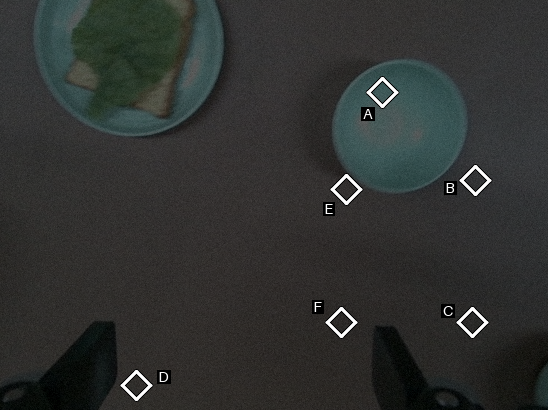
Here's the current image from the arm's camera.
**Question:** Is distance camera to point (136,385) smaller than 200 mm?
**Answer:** nope

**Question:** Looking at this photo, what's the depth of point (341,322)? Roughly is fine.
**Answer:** 547 mm

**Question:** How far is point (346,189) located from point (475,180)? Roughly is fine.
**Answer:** 152 mm

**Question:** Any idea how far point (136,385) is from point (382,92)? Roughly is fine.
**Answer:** 471 mm

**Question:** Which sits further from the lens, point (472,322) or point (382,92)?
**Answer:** point (472,322)

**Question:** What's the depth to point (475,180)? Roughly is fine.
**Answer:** 510 mm

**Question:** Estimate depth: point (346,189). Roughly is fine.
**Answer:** 512 mm

